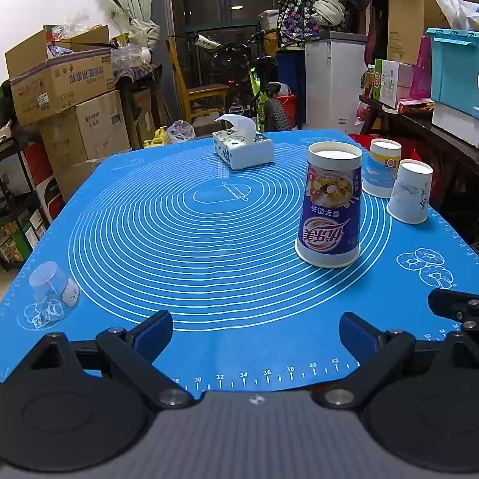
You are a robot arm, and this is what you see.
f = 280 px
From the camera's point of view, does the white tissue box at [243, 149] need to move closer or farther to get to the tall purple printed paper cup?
Closer
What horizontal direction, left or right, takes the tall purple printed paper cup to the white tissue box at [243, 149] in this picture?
Left
